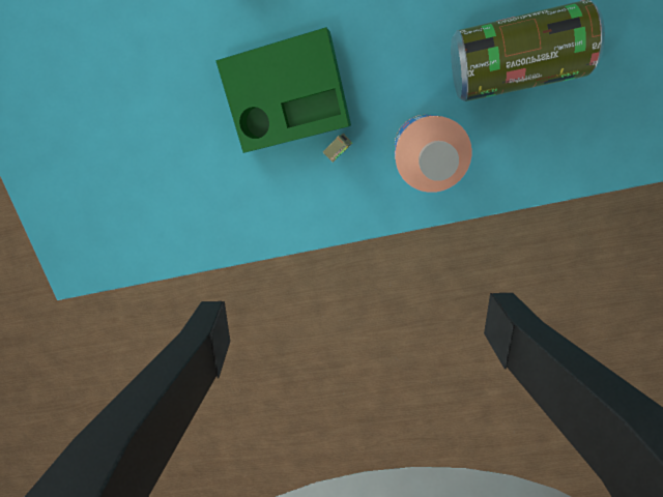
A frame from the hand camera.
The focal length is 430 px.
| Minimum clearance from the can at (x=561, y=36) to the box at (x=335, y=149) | 11.9cm |
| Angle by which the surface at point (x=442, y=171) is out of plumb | 90 degrees |
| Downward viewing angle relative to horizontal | 71 degrees |
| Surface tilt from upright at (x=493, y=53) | 84 degrees |
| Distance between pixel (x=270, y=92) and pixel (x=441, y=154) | 21.6cm |
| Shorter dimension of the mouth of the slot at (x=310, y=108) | 2.7cm |
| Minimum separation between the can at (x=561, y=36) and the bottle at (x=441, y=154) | 2.4cm |
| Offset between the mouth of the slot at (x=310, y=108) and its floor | 1.4cm |
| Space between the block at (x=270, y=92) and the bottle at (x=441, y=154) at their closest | 5.1cm |
